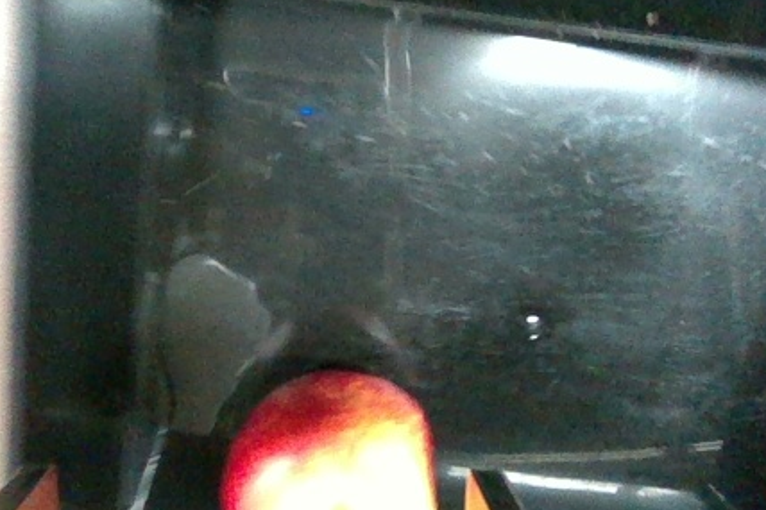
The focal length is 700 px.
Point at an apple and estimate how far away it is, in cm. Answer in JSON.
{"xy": [330, 473], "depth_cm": 20.9}
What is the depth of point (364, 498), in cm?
20.9
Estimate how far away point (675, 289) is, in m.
0.26
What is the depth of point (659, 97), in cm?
24.2
